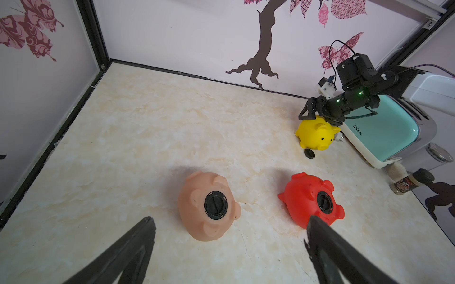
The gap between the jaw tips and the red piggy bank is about 30 centimetres.
